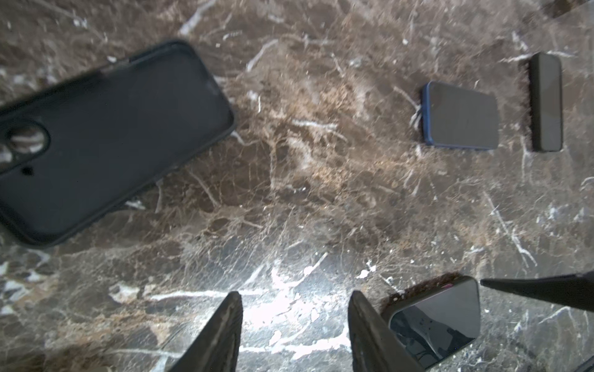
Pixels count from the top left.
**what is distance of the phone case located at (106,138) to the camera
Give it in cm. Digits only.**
14.1

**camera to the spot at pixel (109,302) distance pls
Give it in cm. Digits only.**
14.0

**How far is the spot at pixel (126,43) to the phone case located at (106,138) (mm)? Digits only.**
66

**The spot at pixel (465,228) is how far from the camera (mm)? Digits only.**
275

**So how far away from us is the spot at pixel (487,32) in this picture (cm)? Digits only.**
30.6

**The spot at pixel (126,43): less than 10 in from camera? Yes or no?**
Yes.

